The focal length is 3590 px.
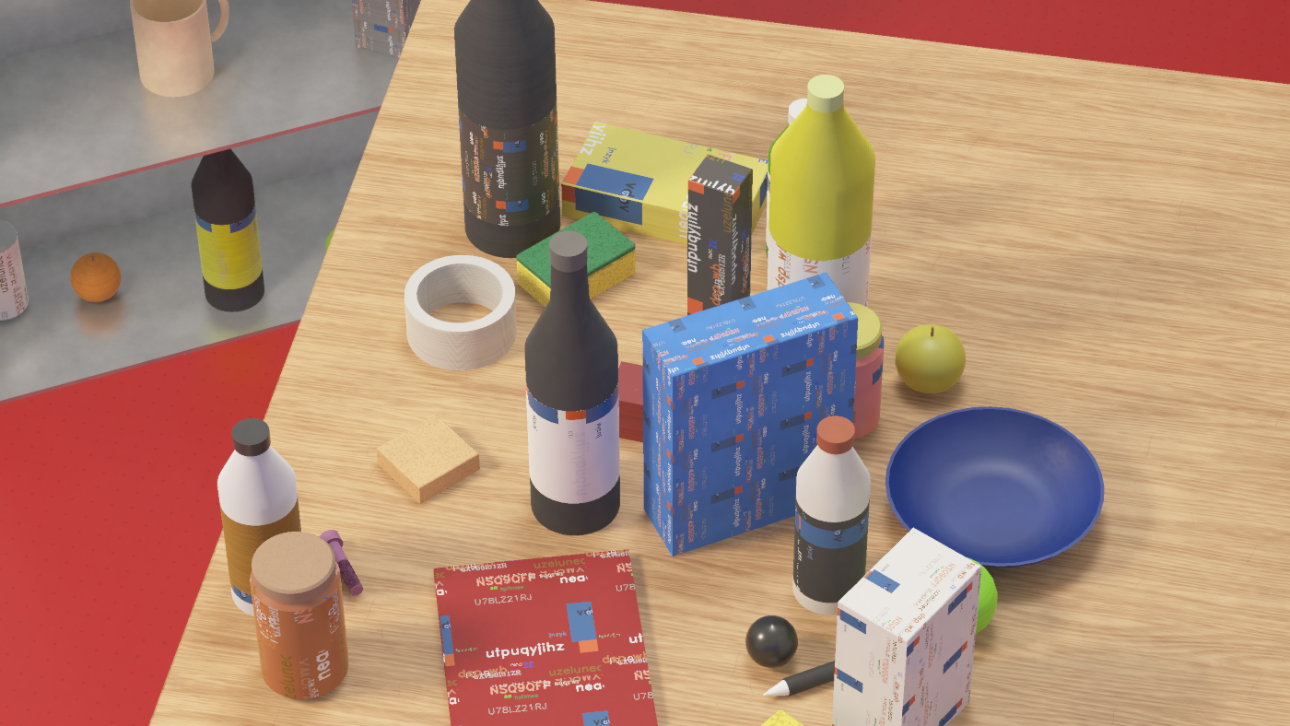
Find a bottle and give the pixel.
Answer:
(572, 402)

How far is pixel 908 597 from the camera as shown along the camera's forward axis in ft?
9.036

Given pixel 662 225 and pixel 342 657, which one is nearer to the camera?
pixel 342 657

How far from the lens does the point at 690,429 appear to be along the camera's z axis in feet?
9.538

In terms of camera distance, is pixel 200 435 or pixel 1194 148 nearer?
pixel 1194 148

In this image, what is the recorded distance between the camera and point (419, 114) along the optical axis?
3.408 metres

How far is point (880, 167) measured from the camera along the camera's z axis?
10.996ft

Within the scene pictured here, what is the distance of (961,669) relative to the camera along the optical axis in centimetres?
284.4

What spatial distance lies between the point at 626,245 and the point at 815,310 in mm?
358

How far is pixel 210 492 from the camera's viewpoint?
4340 millimetres

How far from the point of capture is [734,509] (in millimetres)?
2998

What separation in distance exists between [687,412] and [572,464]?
0.126 metres

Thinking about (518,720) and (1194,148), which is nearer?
(518,720)

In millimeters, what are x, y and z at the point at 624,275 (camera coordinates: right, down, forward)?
(-19, -79, 3240)

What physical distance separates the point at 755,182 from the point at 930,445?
1.134 ft

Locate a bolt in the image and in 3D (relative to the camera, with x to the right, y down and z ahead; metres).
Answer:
(343, 562), at (-0.251, 0.166, 2.984)

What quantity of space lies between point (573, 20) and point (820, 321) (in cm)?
70.9

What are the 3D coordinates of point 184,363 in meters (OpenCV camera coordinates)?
(-0.576, 0.001, 4.497)

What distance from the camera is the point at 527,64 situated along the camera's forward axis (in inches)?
122.48
